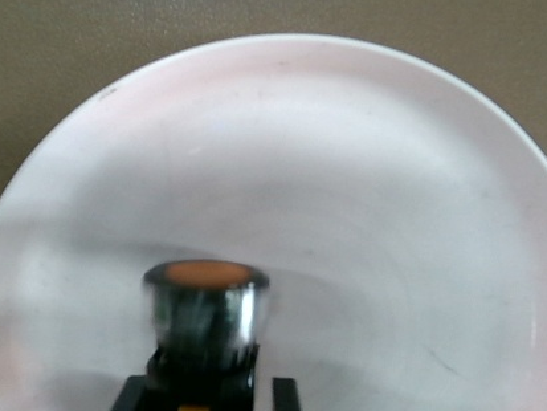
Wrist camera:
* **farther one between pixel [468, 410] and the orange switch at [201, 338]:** pixel [468, 410]
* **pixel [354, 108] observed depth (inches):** 6
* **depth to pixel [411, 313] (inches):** 6
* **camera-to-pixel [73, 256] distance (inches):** 6
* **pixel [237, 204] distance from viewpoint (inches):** 6
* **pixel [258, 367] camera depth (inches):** 6
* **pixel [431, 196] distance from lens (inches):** 6
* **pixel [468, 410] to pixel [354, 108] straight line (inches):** 4
